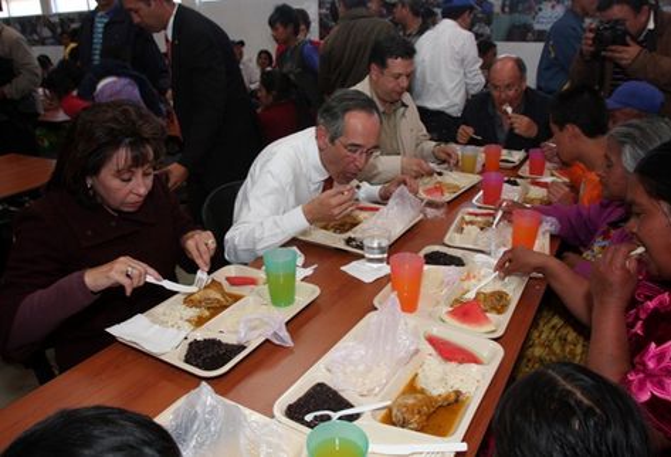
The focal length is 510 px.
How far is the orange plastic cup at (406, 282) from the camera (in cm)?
153.5
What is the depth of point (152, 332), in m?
1.38
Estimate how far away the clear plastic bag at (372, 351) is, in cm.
128.4
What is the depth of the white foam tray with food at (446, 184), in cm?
269.5
